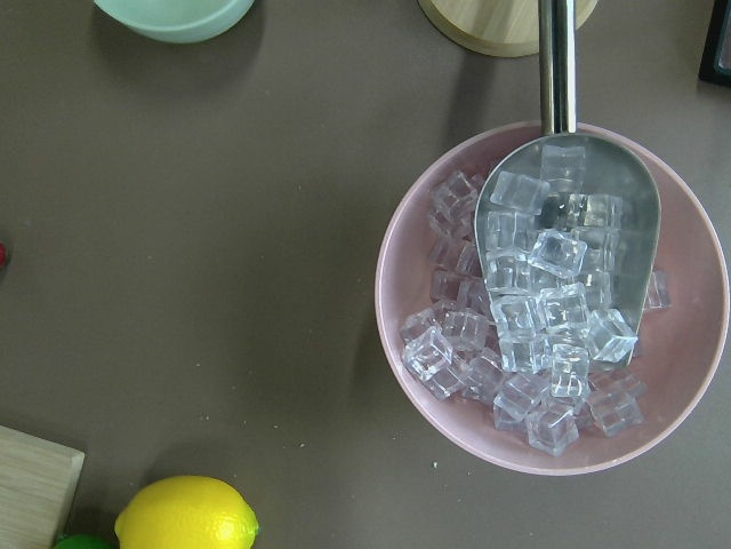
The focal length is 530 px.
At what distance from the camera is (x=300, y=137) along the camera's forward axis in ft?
1.339

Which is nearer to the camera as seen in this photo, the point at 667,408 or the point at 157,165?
the point at 667,408

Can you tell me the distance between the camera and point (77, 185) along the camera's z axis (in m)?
0.408

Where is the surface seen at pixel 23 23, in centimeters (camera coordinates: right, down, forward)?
(-27.3, -19.8, 41.7)

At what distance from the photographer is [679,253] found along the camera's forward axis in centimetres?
32.7

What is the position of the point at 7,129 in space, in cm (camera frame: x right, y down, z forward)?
(-28.1, -11.2, 41.2)

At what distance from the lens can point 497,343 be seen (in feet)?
1.097

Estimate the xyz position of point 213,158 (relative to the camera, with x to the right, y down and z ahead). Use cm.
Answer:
(-11.9, -8.8, 40.8)

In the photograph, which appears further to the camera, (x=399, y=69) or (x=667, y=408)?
(x=399, y=69)

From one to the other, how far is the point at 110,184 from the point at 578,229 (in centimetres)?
33.9

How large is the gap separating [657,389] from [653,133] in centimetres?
20.0

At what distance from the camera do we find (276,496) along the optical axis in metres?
0.390

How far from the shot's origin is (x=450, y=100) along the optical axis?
0.409 metres

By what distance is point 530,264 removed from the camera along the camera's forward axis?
310 millimetres

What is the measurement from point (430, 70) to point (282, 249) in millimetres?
180

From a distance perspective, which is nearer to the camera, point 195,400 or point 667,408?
point 667,408

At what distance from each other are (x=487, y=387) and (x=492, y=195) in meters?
0.122

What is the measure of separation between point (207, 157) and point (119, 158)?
68mm

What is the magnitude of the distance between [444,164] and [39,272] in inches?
12.50

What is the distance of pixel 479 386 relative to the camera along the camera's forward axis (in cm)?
34.1

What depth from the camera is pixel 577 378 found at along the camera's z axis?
0.306 m
